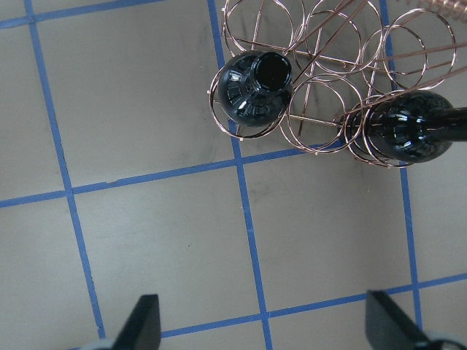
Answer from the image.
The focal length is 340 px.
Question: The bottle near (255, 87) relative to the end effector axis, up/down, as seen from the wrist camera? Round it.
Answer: 11 cm up.

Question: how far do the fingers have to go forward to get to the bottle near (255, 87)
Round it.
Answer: Approx. 8 cm.

